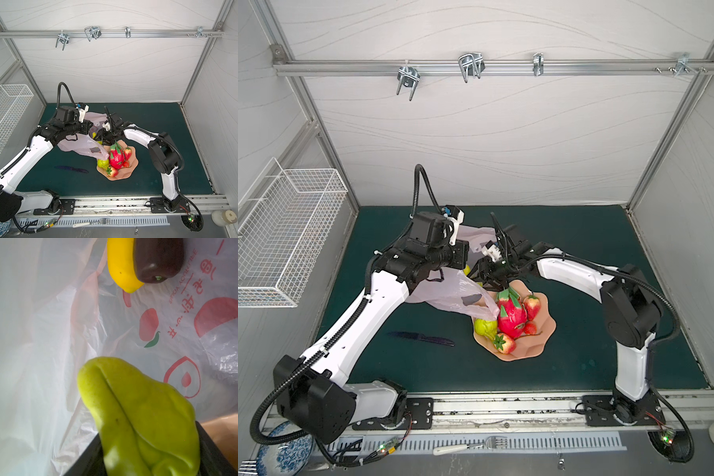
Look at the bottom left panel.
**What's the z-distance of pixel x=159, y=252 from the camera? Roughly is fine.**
Estimated at 14 cm.

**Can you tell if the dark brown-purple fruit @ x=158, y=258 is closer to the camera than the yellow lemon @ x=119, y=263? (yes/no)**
Yes.

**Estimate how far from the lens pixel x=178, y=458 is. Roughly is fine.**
That's 7 cm.

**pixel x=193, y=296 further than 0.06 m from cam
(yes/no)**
Yes.

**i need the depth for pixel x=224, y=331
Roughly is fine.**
It's about 12 cm away.

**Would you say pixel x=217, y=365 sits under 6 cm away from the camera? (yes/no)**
No.

